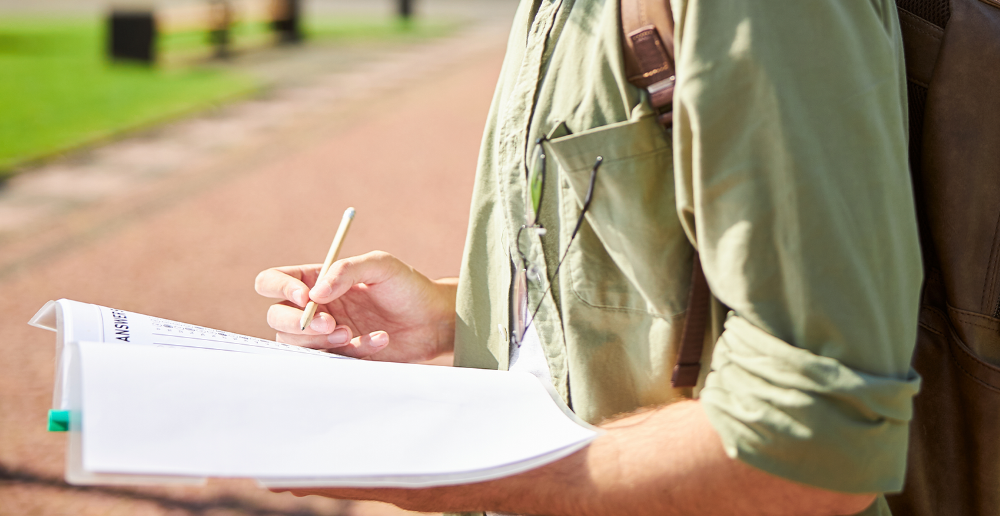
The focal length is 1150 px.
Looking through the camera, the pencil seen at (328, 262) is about 31.2 in away.
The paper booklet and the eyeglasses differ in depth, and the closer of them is the paper booklet.
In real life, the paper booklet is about 10.4 in long.
